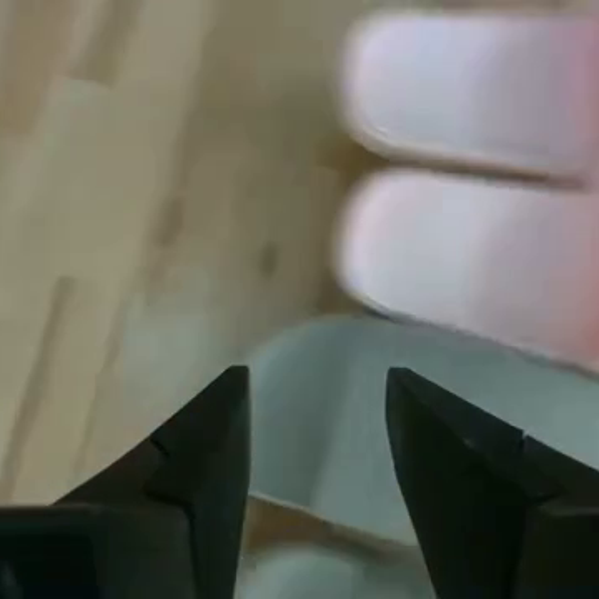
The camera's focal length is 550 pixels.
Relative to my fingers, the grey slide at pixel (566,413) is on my right.
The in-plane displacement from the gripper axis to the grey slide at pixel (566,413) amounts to 0.145 m right and 0.106 m down.
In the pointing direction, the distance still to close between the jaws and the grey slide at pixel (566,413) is 0.157 m.
